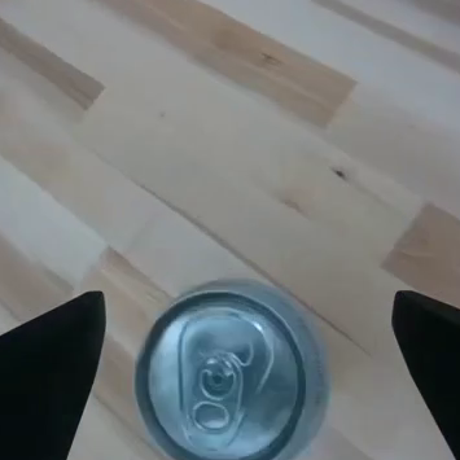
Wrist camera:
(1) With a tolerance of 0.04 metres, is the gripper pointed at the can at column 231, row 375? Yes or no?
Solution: Yes
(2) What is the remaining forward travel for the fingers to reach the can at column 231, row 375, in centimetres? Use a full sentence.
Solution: Counting only the direction the gripper points, the can at column 231, row 375 is ahead of the jaw tips by 0.9 centimetres.
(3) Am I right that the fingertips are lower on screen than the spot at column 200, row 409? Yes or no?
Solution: No.
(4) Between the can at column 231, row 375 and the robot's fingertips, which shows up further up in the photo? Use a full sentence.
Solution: In the photo, the robot's fingertips appear further up.
